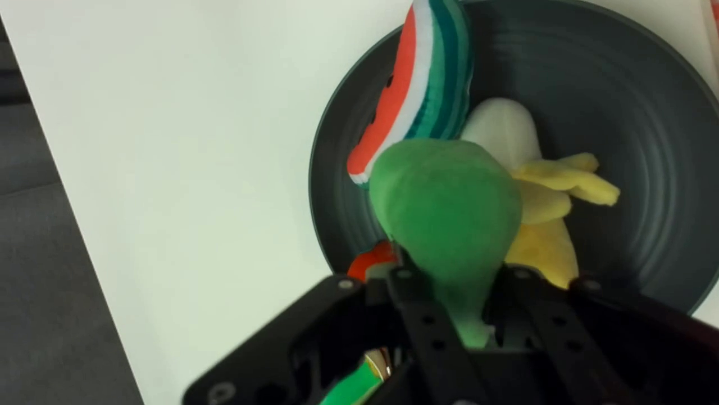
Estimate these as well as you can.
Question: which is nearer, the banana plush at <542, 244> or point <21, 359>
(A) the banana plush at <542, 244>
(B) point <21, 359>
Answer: A

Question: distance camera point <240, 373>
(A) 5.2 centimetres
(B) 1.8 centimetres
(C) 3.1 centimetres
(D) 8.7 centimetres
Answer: D

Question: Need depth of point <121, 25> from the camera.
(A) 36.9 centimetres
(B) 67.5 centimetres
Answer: A

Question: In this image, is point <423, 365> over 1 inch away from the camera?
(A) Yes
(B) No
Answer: A

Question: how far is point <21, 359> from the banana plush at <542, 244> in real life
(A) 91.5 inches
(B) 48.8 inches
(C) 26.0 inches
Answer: B

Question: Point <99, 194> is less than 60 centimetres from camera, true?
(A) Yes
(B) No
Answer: A

